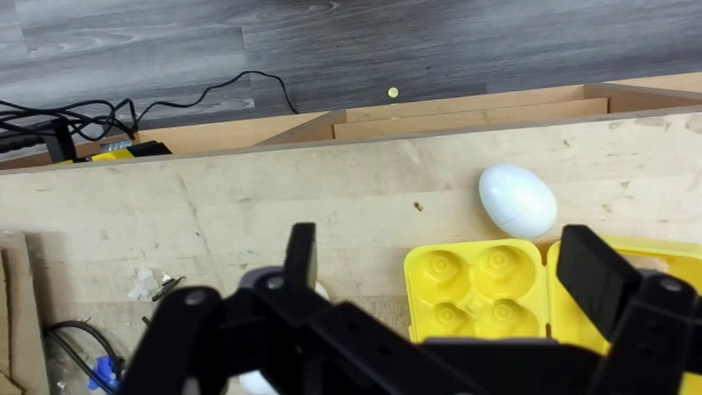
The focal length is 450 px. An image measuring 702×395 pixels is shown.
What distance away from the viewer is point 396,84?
127.6cm

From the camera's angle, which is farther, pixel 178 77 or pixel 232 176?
pixel 178 77

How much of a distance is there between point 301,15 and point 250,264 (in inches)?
40.86

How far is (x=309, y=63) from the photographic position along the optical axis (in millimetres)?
1307

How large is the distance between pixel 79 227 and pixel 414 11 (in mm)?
1038

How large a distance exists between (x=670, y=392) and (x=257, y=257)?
0.366 metres

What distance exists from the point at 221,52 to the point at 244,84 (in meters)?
0.113

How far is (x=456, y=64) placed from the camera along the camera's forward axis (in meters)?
1.231

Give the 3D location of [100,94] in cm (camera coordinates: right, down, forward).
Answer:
(-80.8, -33.3, 146.3)

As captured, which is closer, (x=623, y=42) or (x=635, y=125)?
(x=635, y=125)

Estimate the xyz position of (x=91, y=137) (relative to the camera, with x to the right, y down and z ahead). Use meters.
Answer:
(-0.431, -0.100, 0.754)

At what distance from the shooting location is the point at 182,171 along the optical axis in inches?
15.82

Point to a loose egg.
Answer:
(517, 201)

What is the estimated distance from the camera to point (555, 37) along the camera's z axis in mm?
1168

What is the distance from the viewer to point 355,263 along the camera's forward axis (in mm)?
395

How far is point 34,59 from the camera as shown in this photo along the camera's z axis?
4.835 ft

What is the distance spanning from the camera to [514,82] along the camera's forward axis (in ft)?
3.987

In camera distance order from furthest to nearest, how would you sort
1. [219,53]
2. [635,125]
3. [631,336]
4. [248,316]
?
[219,53] > [635,125] > [248,316] > [631,336]
